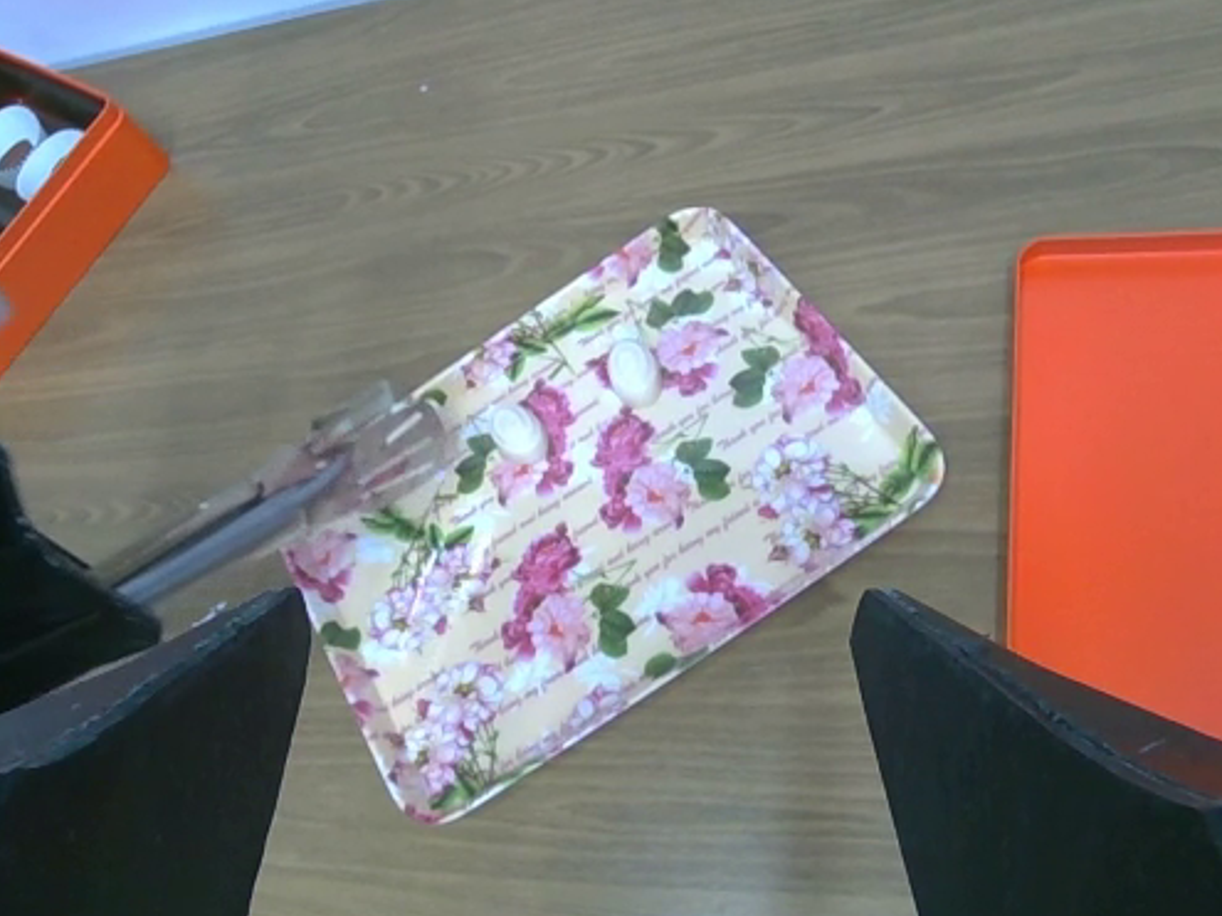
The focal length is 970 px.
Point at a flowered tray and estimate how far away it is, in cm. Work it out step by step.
Position in the image: (499, 611)
Edges: (338, 677), (836, 334)
Span in the image = √((836 - 338)² + (677 - 334)²) = 605 px
Actual span ≈ 29.7 cm
Distance from the camera = focal length · actual span / span in the image = 970 · 29.7 / 605 = 47.6 cm
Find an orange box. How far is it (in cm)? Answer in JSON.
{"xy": [45, 240], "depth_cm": 64.3}
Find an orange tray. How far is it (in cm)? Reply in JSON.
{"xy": [1181, 561], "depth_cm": 39.4}
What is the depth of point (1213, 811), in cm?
6.8
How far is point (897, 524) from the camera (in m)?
0.437
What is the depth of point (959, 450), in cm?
44.2
